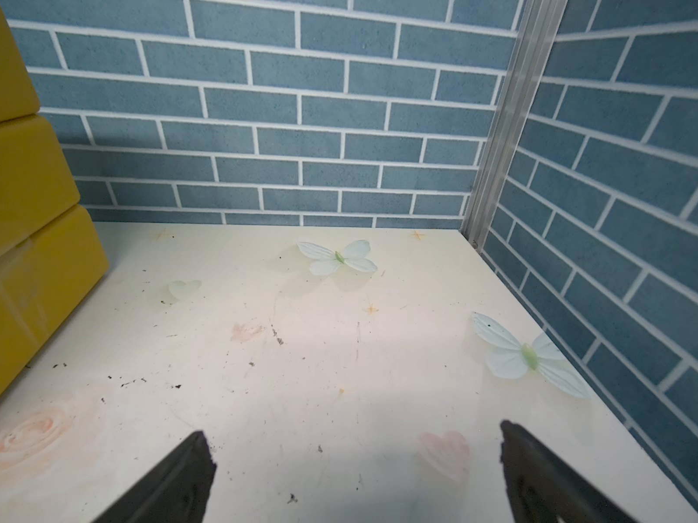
how far is the spot at pixel column 494, row 150 from the spot at pixel column 672, row 65 in real life
Tell me briefly.
Answer: roughly 20.0 cm
Estimate how far from the lens the spot at pixel column 553, row 499 is. Answer in a sentence.
Answer: I'd say 7.1 cm.
How far from the camera would you say the spot at pixel column 228, row 262 is? Tell me briefly.
Answer: Maybe 37.9 cm.
distance from the spot at pixel column 553, row 499 to the spot at pixel column 299, row 460? Answer in a sentence.
Answer: It comes to 16.6 cm.
What is the Euclidean distance between the spot at pixel column 318, row 230 and the spot at pixel column 230, row 491? Tell me briefly.
Answer: Looks like 34.0 cm.
Depth-wise, which is further back, the spot at pixel column 230, row 491 or the spot at pixel column 672, row 65? Tell me briefly.
Answer: Probably the spot at pixel column 672, row 65.
